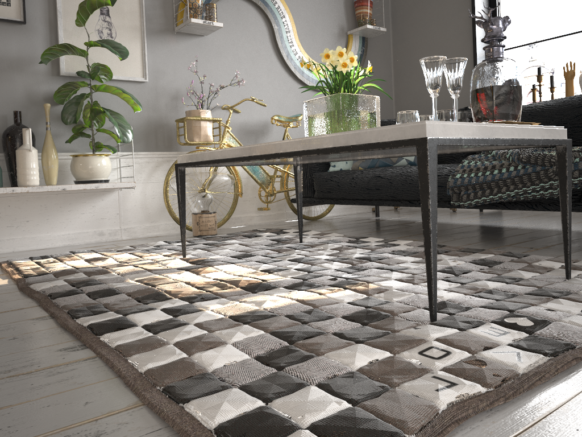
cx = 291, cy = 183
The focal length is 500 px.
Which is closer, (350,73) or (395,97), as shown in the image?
(350,73)

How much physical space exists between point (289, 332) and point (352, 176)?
219 centimetres

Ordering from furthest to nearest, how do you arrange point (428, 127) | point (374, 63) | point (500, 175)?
point (374, 63)
point (500, 175)
point (428, 127)

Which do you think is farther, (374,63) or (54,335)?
(374,63)

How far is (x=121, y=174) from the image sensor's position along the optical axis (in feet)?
11.4

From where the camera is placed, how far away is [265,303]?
1.44 meters

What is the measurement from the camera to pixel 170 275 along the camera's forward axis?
76.9 inches

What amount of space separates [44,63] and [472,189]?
8.31 ft

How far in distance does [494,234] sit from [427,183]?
188 cm

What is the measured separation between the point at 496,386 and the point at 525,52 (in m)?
39.4

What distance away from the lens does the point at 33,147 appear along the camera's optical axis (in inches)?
118

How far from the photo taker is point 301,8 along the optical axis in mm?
4426

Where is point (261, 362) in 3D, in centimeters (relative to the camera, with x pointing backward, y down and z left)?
(-101, 36, 6)

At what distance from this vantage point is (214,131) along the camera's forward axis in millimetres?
3899

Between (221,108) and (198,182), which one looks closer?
(198,182)

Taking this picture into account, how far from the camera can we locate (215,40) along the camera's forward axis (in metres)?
3.91

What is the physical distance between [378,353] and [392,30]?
459 centimetres

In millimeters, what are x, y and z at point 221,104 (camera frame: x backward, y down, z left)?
(-3938, -619, 545)

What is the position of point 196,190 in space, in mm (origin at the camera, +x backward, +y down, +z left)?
(-3196, 40, 598)

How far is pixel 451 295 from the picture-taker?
57.2 inches

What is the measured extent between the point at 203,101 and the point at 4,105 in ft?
4.07

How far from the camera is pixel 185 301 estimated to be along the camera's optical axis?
154 cm

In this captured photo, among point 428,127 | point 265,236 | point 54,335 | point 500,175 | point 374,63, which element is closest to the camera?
point 428,127
